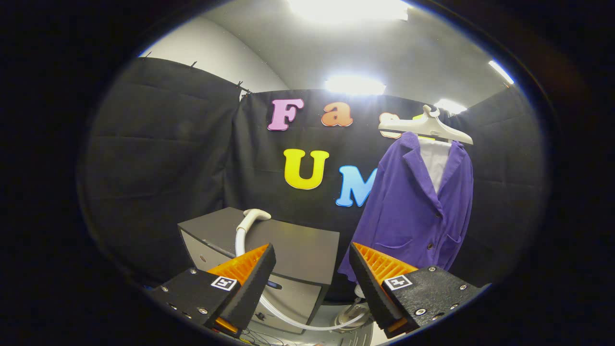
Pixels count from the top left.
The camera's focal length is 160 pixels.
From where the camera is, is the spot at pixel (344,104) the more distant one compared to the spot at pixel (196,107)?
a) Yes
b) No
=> a
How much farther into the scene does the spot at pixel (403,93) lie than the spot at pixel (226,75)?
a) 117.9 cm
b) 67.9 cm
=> a
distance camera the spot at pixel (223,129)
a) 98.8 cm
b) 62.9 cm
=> a
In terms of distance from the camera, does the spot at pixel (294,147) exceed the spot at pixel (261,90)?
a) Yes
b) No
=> b
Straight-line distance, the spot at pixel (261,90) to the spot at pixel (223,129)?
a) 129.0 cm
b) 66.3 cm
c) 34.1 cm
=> a
